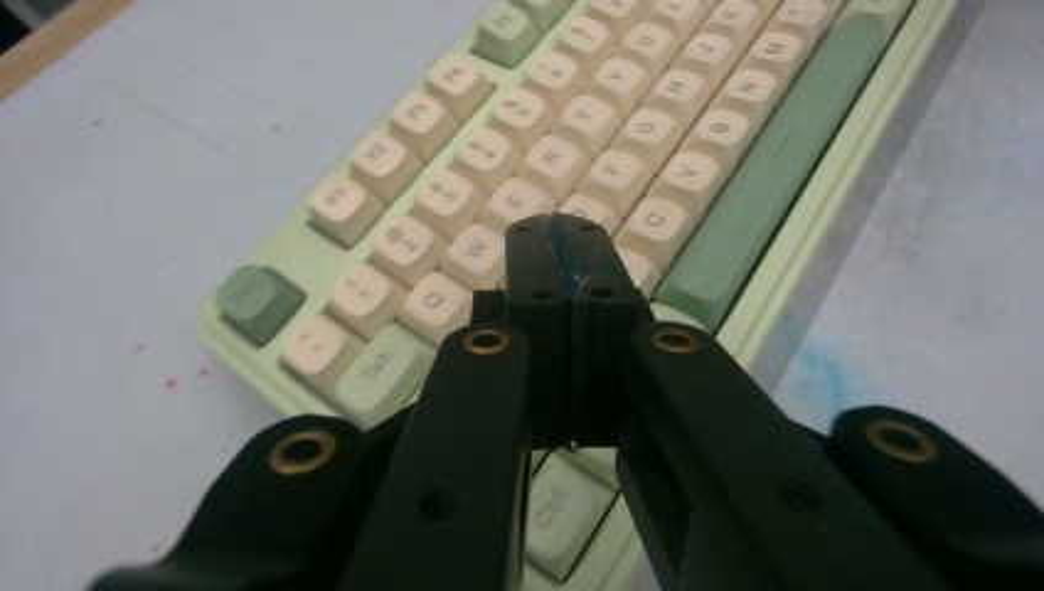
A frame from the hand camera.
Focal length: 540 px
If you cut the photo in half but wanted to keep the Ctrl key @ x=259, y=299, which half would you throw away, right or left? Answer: Right.
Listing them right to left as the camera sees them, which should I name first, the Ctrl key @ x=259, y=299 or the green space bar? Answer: The green space bar.
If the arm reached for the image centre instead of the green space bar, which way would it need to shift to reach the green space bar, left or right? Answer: Right.
